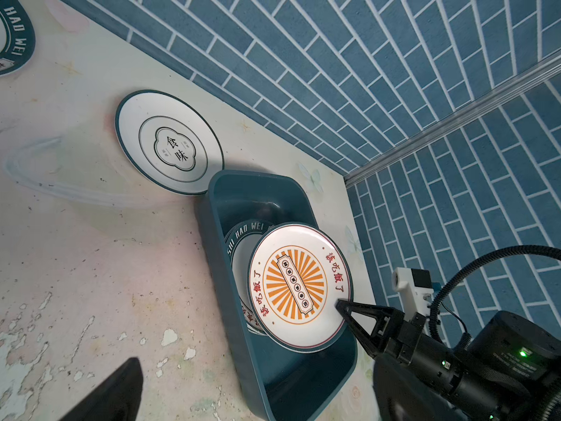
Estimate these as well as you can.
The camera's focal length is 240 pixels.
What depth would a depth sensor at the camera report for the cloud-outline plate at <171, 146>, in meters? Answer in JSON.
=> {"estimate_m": 0.387}
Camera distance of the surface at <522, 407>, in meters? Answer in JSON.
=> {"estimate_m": 0.251}
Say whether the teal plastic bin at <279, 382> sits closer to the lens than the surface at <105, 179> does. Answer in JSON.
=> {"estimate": false}
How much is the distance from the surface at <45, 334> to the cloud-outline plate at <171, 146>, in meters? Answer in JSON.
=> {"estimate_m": 0.287}
